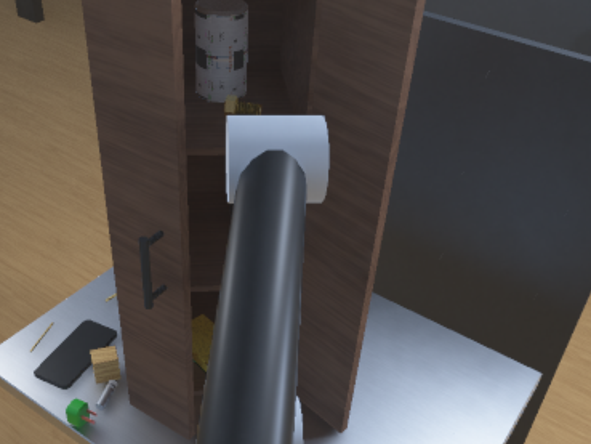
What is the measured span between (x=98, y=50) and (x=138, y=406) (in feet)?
1.844

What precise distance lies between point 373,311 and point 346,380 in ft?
0.995

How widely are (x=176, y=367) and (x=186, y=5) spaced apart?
48.8 cm

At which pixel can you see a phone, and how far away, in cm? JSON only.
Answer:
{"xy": [74, 355], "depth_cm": 113.2}

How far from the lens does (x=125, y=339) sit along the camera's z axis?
3.207ft

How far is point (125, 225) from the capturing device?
33.30 inches

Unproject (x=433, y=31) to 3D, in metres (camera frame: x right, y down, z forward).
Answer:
(0.226, -0.312, 1.185)

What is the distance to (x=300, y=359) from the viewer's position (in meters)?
1.051

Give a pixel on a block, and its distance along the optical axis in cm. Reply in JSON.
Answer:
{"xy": [106, 364], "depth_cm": 107.9}

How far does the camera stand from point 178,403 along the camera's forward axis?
985 mm

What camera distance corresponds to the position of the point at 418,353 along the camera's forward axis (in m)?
1.201

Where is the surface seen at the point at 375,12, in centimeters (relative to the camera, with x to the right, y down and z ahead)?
(7.8, -20.5, 70.7)

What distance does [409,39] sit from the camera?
0.691 m

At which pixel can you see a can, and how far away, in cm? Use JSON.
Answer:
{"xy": [221, 47], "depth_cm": 87.6}

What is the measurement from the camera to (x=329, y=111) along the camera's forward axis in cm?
80.6

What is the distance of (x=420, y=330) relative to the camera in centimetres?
124.5
